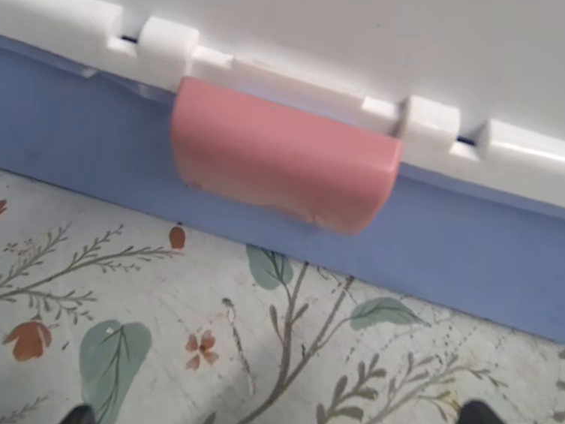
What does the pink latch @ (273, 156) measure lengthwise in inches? approximately 1.9 in
